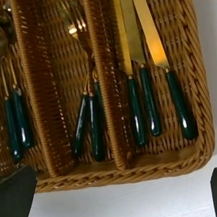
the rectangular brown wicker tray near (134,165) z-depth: 34.4 centimetres
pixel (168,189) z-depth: 38.4 centimetres
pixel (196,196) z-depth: 37.4 centimetres
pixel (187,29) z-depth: 30.5 centimetres
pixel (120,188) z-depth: 40.6 centimetres
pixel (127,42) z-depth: 37.2 centimetres
